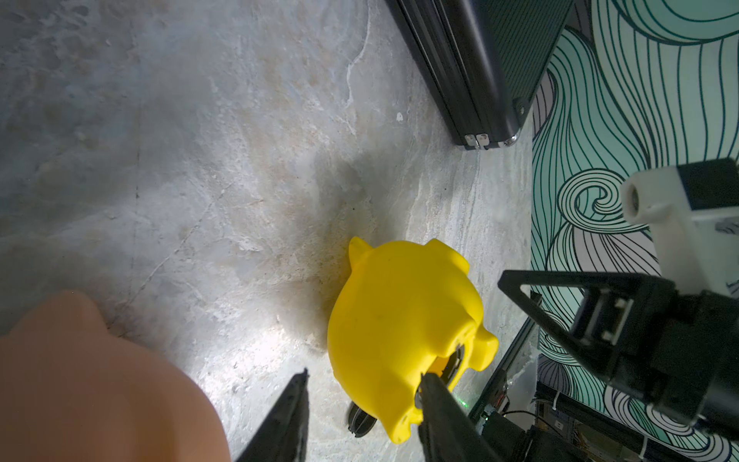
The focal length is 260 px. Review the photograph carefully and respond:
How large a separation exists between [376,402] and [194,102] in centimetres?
18.0

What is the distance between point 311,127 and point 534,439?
52.0cm

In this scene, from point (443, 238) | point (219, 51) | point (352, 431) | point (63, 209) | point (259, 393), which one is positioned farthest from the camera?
point (443, 238)

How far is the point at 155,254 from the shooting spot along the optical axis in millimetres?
136

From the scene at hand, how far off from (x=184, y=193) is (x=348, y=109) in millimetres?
124

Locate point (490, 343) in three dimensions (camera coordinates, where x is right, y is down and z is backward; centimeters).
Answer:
(8.7, 7.0, -17.8)

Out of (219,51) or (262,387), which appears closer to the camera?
(219,51)

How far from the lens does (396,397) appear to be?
13.6 cm

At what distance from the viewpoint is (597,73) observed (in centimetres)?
40.0

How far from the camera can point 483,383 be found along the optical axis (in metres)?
0.466

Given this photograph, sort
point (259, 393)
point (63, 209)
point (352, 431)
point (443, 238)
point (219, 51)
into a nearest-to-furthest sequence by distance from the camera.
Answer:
point (63, 209) < point (219, 51) < point (259, 393) < point (352, 431) < point (443, 238)

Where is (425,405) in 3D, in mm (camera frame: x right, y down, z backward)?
(21, 53, -87)

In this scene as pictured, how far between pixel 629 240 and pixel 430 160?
0.454 m

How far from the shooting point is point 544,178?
0.515 metres

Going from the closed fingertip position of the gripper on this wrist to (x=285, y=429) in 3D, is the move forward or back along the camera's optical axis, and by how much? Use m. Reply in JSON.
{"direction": "back", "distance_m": 0.027}

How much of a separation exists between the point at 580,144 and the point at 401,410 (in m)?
0.533

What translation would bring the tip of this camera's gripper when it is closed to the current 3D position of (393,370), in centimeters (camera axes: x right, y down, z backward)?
(1.6, 1.8, -4.5)

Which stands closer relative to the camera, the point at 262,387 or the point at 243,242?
the point at 243,242

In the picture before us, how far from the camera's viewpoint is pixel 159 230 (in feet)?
0.446

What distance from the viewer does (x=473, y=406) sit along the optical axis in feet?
1.477

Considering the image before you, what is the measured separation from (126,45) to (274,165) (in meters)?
0.081

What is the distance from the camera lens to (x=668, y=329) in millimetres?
141

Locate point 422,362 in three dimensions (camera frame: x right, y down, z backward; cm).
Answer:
(3.2, 6.4, -14.0)

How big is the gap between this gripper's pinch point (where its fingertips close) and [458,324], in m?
0.072

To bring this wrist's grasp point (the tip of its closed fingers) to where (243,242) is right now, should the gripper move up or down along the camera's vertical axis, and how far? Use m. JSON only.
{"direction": "up", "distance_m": 0.046}

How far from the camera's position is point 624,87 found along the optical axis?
38.6 centimetres

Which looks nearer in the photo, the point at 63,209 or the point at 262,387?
the point at 63,209
